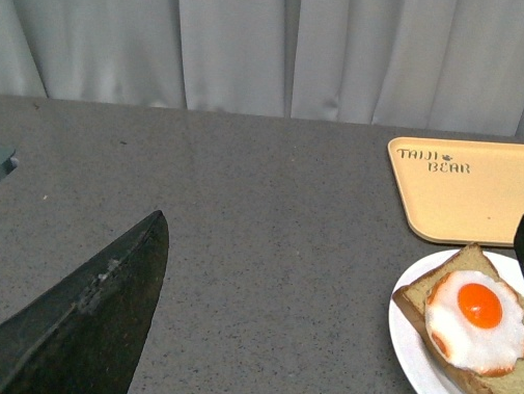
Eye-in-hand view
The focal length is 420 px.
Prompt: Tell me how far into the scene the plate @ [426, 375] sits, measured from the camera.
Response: 0.340 metres

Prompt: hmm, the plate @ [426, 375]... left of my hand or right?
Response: right

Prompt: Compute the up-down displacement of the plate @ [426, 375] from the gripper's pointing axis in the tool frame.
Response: 0.264 metres down

